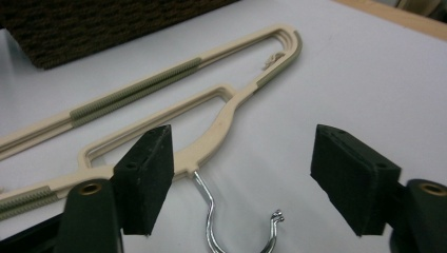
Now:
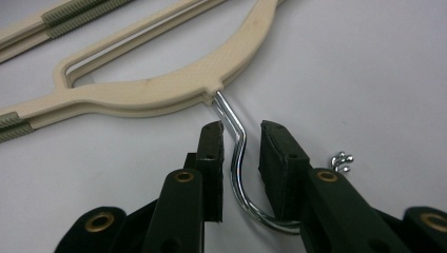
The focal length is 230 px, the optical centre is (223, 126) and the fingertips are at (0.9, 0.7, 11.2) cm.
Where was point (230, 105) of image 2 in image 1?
[204, 179]
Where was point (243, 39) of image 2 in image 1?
[212, 135]
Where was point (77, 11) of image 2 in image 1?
[95, 108]
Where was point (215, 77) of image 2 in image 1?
[193, 162]
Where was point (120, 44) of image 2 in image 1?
[126, 134]
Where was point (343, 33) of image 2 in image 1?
[281, 127]
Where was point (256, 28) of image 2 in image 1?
[221, 128]
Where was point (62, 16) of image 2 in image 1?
[84, 112]
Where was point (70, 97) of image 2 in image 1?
[89, 175]
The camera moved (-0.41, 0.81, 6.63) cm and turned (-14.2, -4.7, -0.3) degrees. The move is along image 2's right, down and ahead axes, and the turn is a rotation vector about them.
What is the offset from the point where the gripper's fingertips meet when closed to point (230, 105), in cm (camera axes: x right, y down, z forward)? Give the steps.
Match in image 1: (204, 179)
Lens distortion: small
Without the rotation = (204, 179) rotated by (14.2, 4.7, 0.3) degrees = (223, 121)
Shift in y = 121 - 105 = 16 px
Pixels from centre = 121 - 126 = -5 px
Depth = (focal length · move down - pixels from centre · move ahead) / shift = (230 · 0.81 - (-5) · 6.63) / 16 = (186.3 - (-33.15)) / 16 = 219.45 / 16 = 13.7 cm
Right of the camera = (x - centre x) · depth / focal length = (230 - 223) · 13.7 / 230 = 0.4 cm
Down from the camera = (y - centre y) · depth / focal length = (105 - 126) · 13.7 / 230 = -1.3 cm
Offset = (right, down, depth) - fingertips = (0.4, -1.3, 13.7) - (0.9, 0.7, 11.2) = (-0.5, -2.0, 2.5) cm
Between the fingers? no
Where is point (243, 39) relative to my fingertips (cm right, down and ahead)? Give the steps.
Match in image 1: (212, 135)
Lens distortion: small
Without the rotation = (212, 135) rotated by (14.2, 4.7, 0.3) degrees = (231, 77)
Shift in y = 77 - 39 = 38 px
Pixels from centre = 77 - 126 = -49 px
Depth = (focal length · move down - pixels from centre · move ahead) / shift = (230 · 0.81 - (-49) · 6.63) / 38 = (186.3 - (-324.87)) / 38 = 511.17 / 38 = 13.5 cm
Right of the camera = (x - centre x) · depth / focal length = (243 - 223) · 13.5 / 230 = 1.2 cm
Down from the camera = (y - centre y) · depth / focal length = (39 - 126) · 13.5 / 230 = -5.1 cm
Offset = (right, down, depth) - fingertips = (1.2, -5.1, 13.5) - (0.9, 0.7, 11.2) = (0.3, -5.8, 2.3) cm
Between the fingers? no
